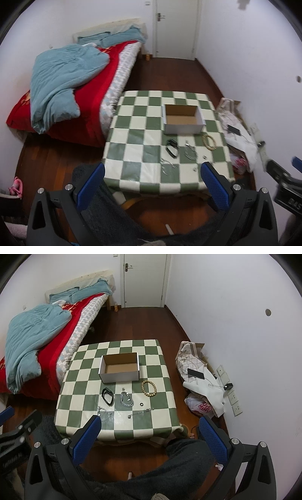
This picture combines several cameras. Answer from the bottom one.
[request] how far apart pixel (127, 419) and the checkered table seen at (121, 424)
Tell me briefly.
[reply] Around 3.4 centimetres.
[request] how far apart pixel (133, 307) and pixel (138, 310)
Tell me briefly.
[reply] Around 21.5 centimetres.
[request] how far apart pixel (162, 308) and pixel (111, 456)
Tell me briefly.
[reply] Around 266.7 centimetres.
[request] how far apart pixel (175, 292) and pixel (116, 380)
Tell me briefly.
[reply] Around 188.9 centimetres.
